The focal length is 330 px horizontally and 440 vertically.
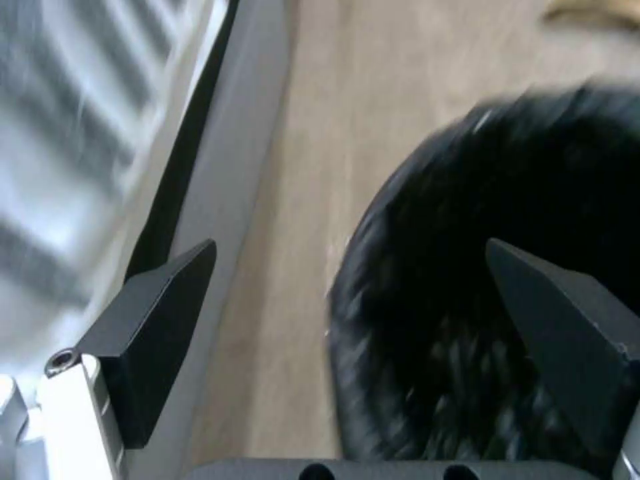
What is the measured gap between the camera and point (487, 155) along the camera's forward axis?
0.816 ft

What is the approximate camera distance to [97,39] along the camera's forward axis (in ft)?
0.775

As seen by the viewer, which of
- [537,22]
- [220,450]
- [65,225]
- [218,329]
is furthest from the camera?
[537,22]

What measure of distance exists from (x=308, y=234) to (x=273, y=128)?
0.793 feet

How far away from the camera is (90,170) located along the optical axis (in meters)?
0.234

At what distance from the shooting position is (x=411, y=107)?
0.658 m

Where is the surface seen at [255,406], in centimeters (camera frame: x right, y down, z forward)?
(-9.7, 17.6, 47.0)

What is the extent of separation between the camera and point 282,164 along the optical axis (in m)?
0.682

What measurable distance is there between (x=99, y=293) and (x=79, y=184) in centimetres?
6.4

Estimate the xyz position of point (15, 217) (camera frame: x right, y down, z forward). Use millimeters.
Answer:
(-178, -11, 188)

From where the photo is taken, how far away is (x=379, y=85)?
713 millimetres

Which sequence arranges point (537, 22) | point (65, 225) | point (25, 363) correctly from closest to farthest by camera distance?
point (25, 363) < point (65, 225) < point (537, 22)

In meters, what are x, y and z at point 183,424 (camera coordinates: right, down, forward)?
(-0.195, 0.189, 0.454)

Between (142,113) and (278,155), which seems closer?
(142,113)

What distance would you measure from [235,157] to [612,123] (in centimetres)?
48.2

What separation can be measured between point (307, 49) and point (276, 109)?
197mm

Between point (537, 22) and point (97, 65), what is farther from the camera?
point (537, 22)

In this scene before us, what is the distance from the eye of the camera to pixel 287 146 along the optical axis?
2.309 ft

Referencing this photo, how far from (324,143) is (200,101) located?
28.2 cm

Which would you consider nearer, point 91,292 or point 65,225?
point 65,225

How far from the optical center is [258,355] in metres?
0.505

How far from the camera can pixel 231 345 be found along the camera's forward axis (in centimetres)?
52.5

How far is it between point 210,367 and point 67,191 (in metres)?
0.344
